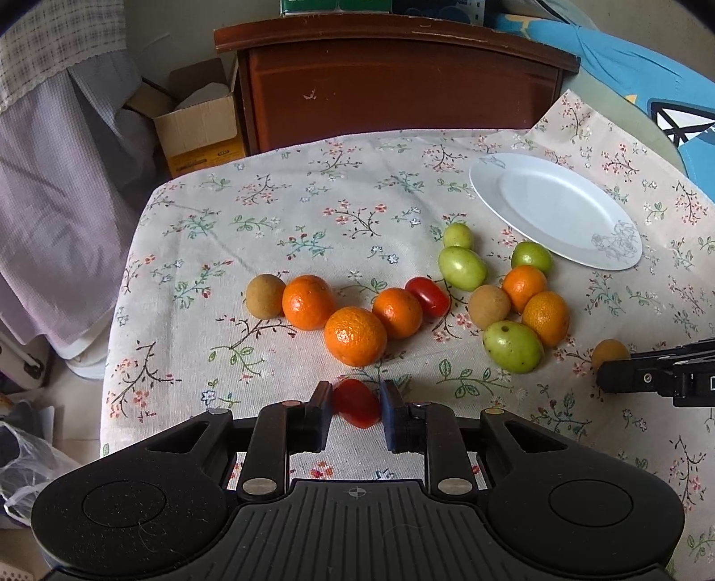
- How far back is the cardboard box at [197, 130] relative to the longan at [488, 306], as seen by the camera? Round it. Tell me briefly.
- Roughly 21 centimeters.
- What distance is the dark wooden cabinet at [393, 85] from the camera at? Round it. Tell me briefly.
- Roughly 33 centimeters.
- From where the camera is, is the red cherry tomato at [356, 403] the more distant one compared to point [514, 431]? Reply YES or NO.
- YES.
